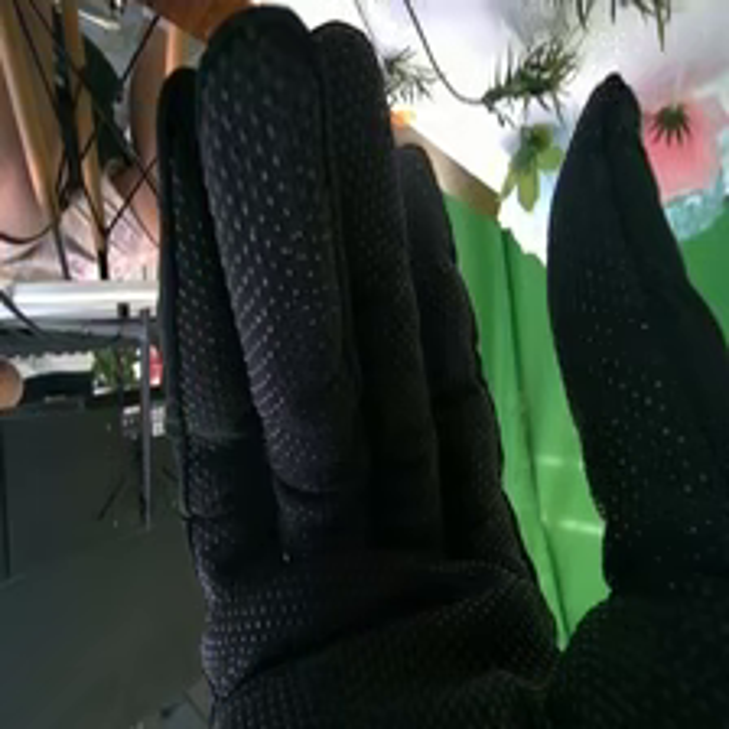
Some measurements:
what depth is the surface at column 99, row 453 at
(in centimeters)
65.0
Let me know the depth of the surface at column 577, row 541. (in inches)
48.9
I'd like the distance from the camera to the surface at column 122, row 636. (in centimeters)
66.1
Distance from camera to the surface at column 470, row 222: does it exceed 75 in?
no
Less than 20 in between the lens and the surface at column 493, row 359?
no
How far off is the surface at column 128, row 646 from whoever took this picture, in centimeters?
66.7
